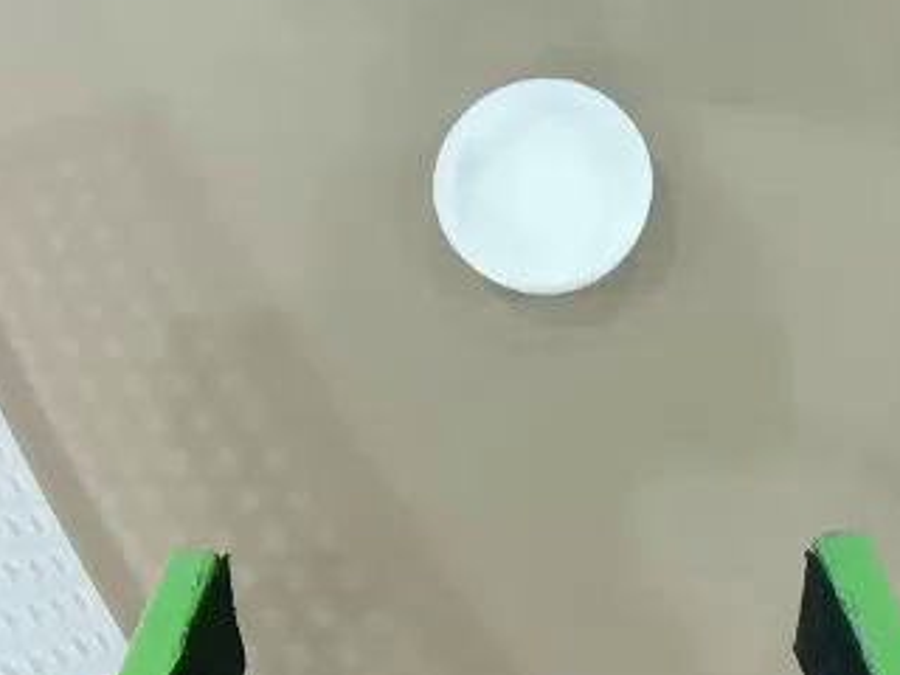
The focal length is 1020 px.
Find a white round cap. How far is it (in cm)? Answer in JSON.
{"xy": [544, 170], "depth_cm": 25.3}
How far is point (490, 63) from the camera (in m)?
0.26
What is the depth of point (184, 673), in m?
0.11
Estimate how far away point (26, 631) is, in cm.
21.2
